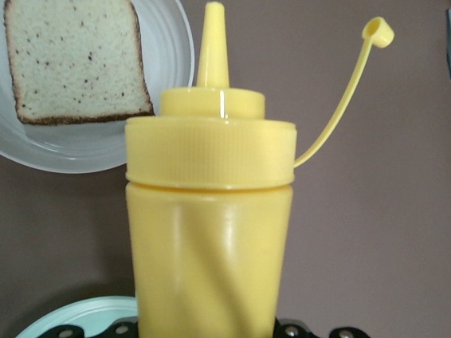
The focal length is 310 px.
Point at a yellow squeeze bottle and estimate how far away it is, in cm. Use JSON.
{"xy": [211, 165], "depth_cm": 7.3}
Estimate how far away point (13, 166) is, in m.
0.26
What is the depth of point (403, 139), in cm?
35.8
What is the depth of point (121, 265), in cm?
28.9
